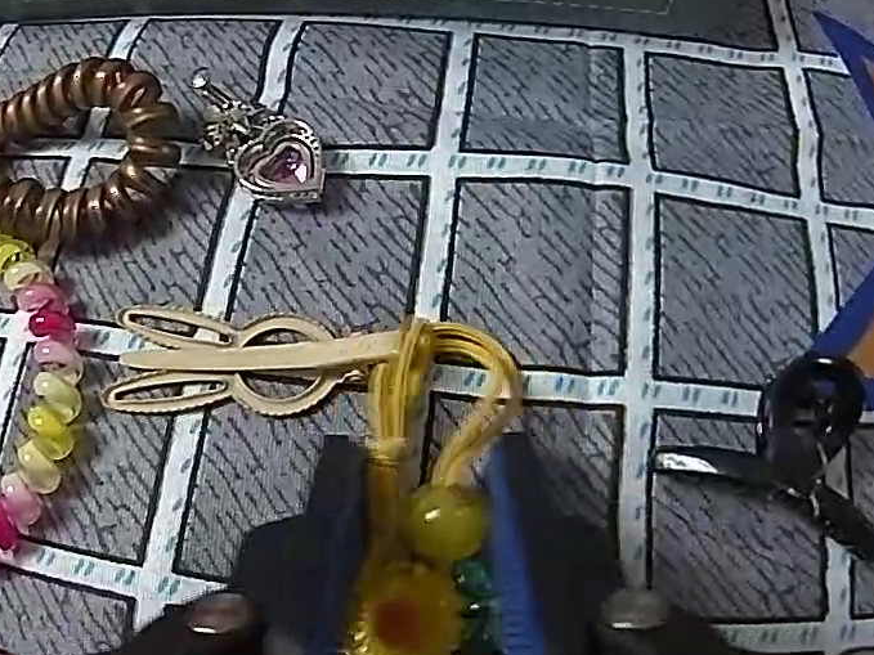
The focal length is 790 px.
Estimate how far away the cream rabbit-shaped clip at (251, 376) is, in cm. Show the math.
Physical size ≈ 1.6 cm
Edges: (250, 408), (254, 321)
Size in the image = √((254 − 250)² + (408 − 321)²) = 87 px
Distance = focal length × physical size / size in the image = 790 × 1.6 / 87 = 14.5 cm
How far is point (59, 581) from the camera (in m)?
0.119
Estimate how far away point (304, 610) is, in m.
0.080
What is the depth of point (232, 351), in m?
0.137
